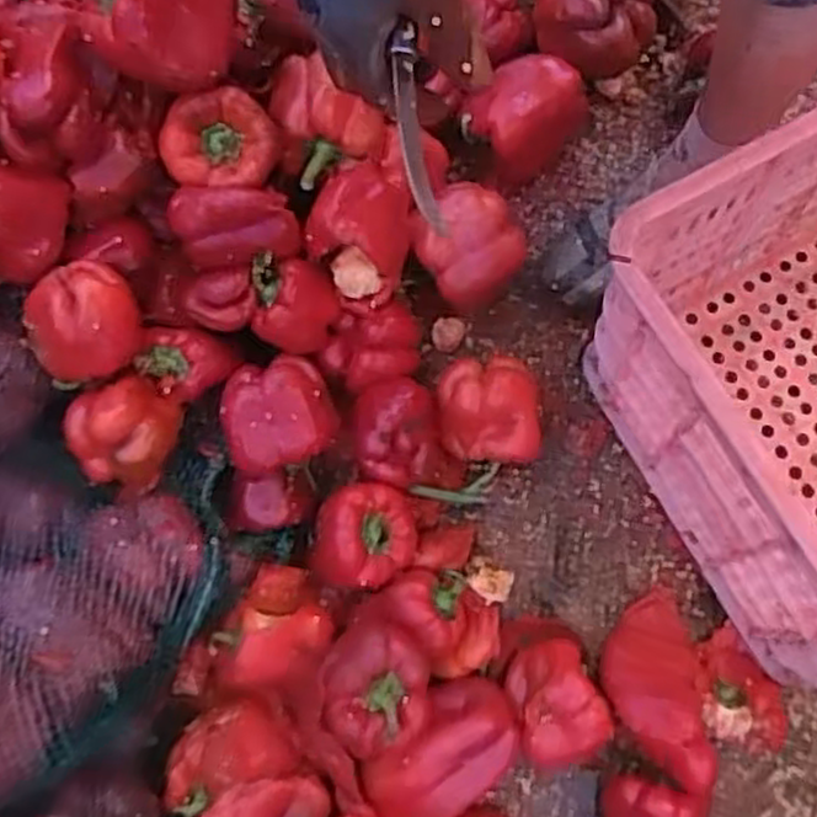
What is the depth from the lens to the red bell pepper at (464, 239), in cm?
81.2
